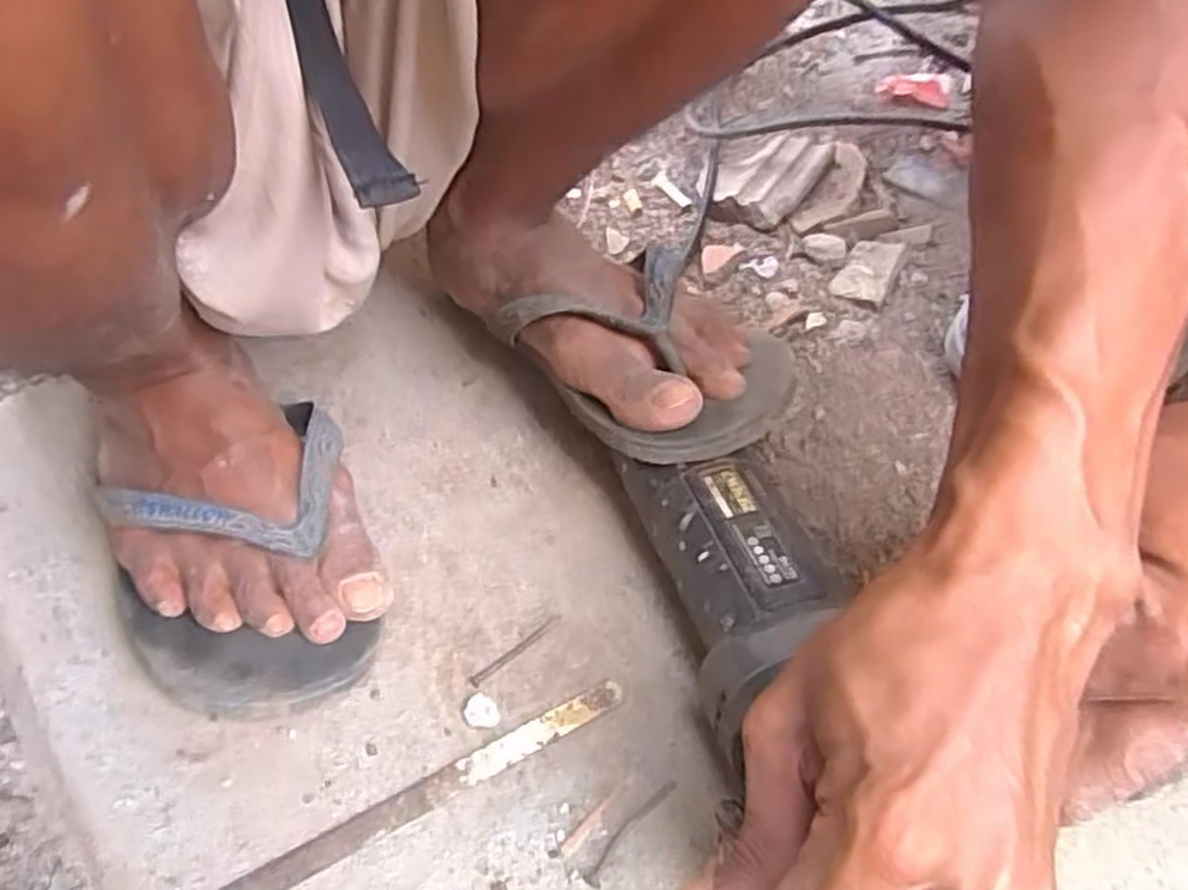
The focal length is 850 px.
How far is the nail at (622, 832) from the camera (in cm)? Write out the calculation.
Edge pixels: (669, 781), (586, 884)
Real span ≈ 5.1 cm
Span in pixels = √((669 - 586)² + (884 - 781)²) = 132 px
Distance = focal length × real span / span in pixels = 850 × 5.1 / 132 = 32.8 cm
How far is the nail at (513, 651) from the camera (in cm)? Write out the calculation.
Edge pixels: (469, 686), (556, 616)
Real span ≈ 5.0 cm
Span in pixels = √((556 - 469)² + (686 - 616)²) = 112 px
Distance = focal length × real span / span in pixels = 850 × 5.0 / 112 = 37.9 cm
